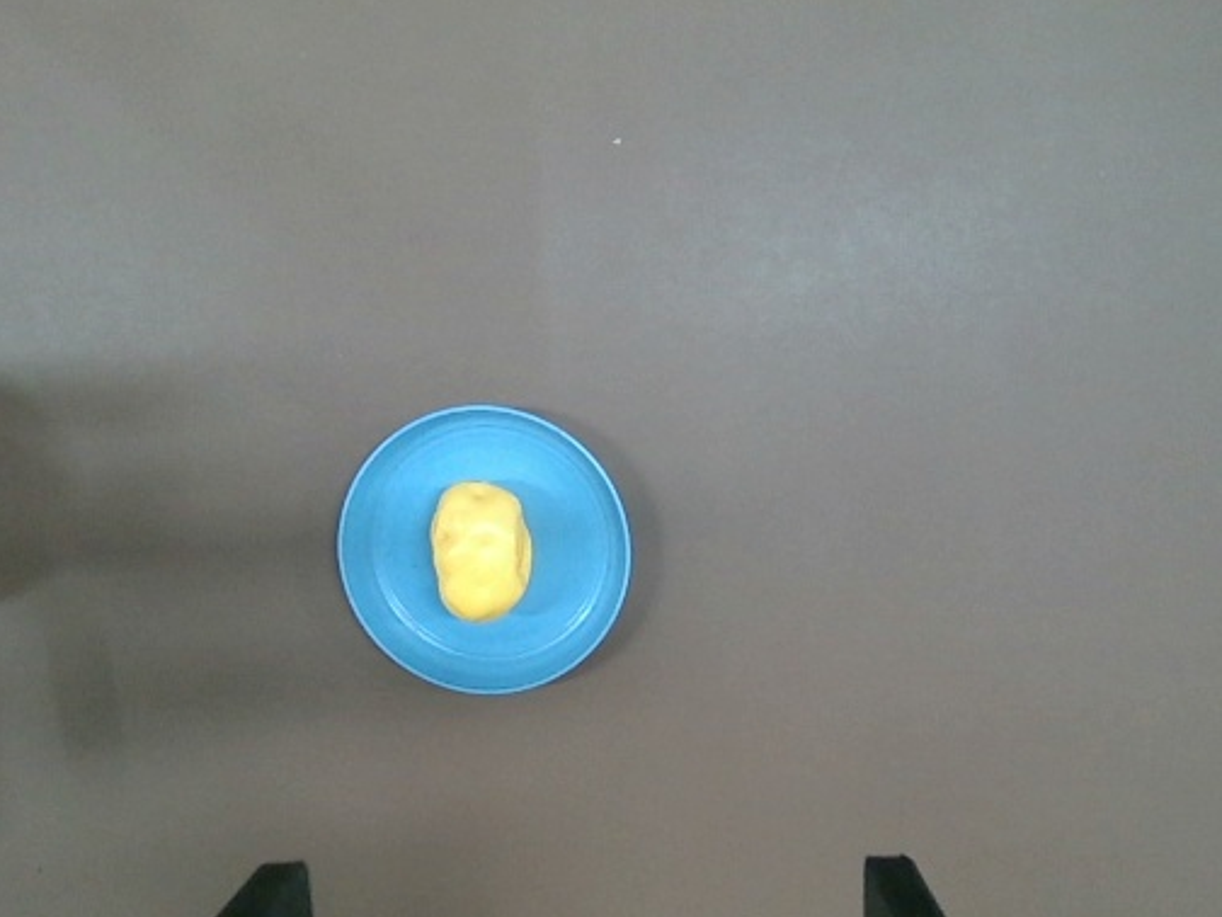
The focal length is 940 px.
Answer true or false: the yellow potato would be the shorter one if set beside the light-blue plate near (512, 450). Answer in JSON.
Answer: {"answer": "true"}
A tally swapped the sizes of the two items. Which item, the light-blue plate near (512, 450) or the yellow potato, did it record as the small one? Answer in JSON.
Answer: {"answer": "the light-blue plate"}
